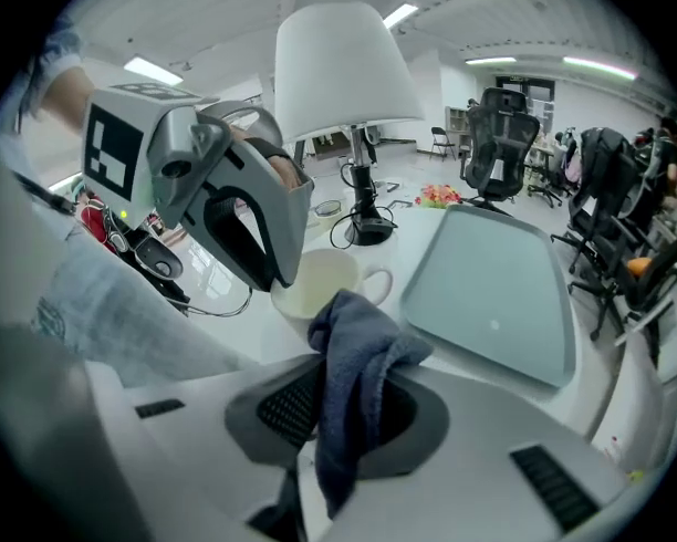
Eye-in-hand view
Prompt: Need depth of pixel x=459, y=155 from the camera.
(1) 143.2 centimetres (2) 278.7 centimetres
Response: 2

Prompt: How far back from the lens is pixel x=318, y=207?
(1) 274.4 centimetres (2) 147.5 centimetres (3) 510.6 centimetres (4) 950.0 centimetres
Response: 2

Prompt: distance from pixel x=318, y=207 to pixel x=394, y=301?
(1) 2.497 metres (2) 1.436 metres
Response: 2

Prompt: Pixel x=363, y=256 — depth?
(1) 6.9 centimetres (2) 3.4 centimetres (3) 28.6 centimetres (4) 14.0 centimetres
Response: 3

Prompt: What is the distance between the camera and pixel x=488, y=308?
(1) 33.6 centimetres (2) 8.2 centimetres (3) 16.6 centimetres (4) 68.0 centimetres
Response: 3

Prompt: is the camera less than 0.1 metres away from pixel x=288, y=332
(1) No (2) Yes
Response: 1

